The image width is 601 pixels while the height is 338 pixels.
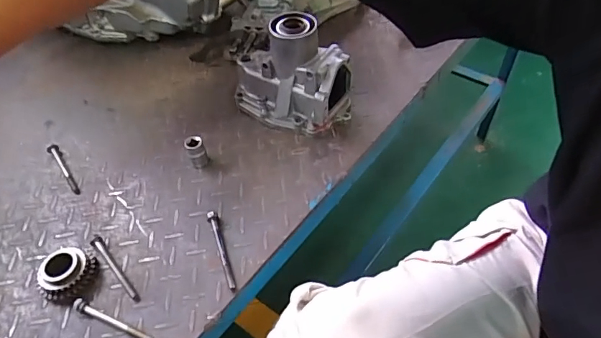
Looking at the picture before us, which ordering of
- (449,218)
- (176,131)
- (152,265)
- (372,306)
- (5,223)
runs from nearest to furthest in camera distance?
(372,306) < (152,265) < (5,223) < (176,131) < (449,218)

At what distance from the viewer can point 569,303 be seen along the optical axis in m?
0.274

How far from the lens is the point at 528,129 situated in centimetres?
160.4

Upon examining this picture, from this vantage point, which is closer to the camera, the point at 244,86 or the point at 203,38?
the point at 244,86

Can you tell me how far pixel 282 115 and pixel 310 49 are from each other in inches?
4.21

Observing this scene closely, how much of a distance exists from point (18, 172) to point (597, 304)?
0.690 m

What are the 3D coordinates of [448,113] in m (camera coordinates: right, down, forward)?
(0.478, -0.180, 1.424)

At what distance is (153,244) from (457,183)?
3.962 feet

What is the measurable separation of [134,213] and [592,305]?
0.490 meters

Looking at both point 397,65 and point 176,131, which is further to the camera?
point 397,65

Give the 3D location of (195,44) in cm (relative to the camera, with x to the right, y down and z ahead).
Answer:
(-20.0, -23.7, 83.8)

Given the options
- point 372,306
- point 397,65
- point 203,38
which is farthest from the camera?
point 203,38

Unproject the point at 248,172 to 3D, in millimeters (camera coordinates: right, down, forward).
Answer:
(-70, 4, 594)

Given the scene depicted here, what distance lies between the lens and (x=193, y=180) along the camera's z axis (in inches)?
23.37

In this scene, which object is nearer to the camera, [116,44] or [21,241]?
[21,241]

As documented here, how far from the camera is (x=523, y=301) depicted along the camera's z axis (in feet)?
1.576

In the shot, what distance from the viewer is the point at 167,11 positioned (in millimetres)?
736

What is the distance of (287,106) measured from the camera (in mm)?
634

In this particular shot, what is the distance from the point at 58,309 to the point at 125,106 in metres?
0.348

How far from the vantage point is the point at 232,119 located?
0.673 m

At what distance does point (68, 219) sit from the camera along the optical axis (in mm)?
562

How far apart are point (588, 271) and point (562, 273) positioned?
19mm

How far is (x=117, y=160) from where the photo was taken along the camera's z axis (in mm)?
631
